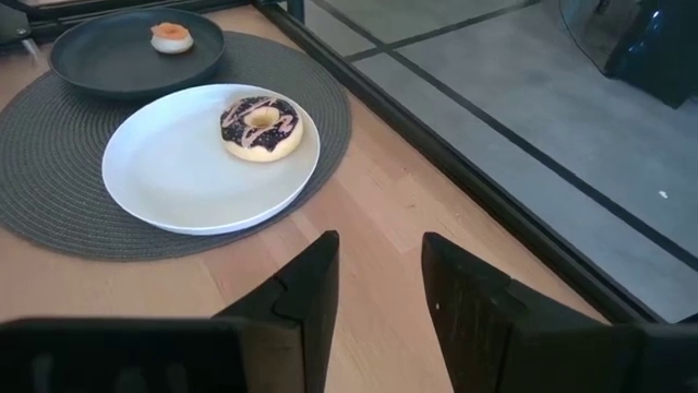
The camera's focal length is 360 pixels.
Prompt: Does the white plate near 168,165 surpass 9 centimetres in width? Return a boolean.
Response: True

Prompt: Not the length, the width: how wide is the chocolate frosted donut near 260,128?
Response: 7.7 centimetres

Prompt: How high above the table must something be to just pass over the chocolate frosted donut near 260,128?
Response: 3.3 centimetres

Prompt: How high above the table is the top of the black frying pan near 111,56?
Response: 2.6 centimetres

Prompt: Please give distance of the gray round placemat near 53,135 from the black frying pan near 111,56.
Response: 14.4 centimetres

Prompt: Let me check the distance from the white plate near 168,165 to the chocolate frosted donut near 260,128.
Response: 9.4 centimetres

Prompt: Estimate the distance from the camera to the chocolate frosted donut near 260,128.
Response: 34.1 centimetres

